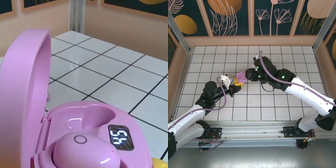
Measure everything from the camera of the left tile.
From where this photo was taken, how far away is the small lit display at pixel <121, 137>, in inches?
around 4 inches
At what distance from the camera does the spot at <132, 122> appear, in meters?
around 0.10 meters
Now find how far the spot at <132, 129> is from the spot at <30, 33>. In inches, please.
around 2 inches
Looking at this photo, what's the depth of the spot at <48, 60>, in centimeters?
around 10 centimeters
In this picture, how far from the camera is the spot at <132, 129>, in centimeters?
around 10 centimeters
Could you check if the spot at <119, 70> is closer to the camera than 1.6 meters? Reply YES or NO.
YES
